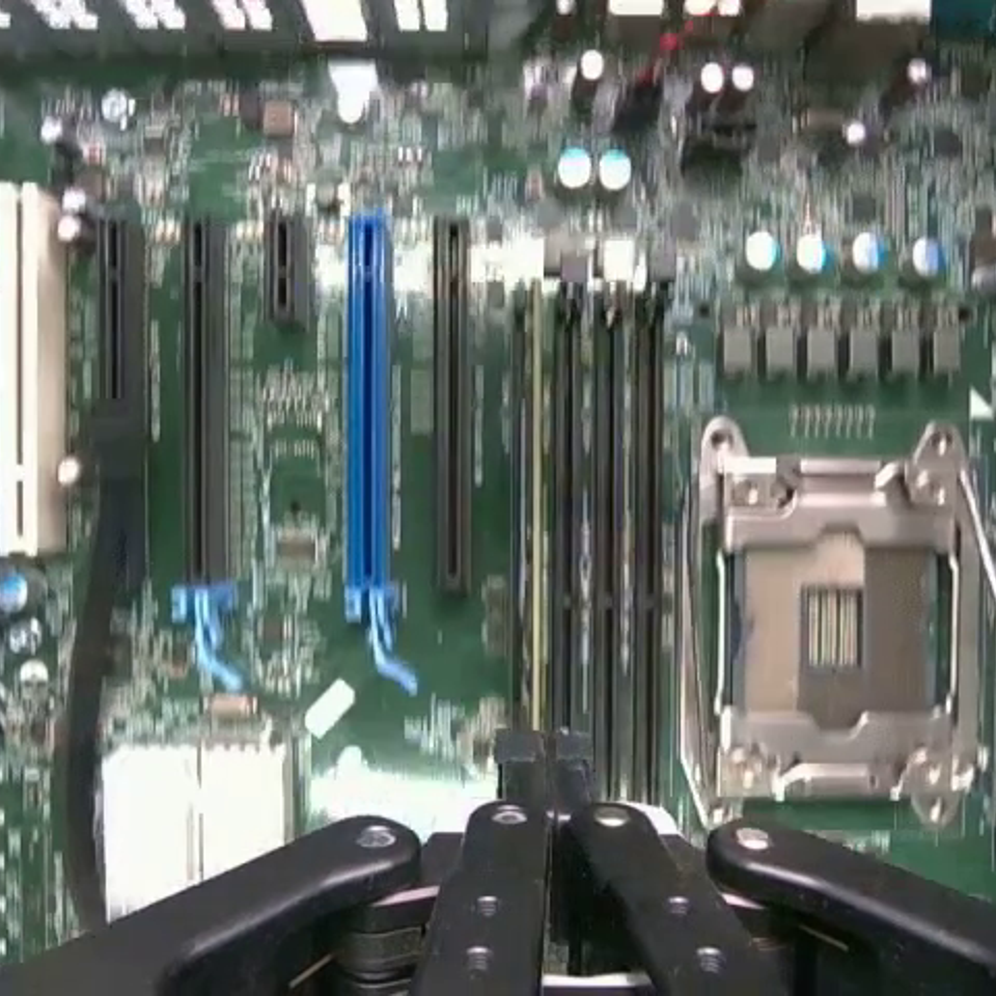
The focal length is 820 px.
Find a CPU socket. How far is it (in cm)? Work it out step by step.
Position in the image: (833, 569)
Edges: (834, 459), (834, 797)
Size in pixels = 797 - 459 = 338 px
Actual size: about 8.4 cm
Depth = focal length * actual size / size in pixels = 820 * 8.4 / 338 = 20.4 cm
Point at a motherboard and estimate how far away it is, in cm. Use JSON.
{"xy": [561, 384], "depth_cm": 20.2}
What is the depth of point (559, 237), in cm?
20.4
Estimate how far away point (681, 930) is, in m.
0.081
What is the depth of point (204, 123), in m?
0.203
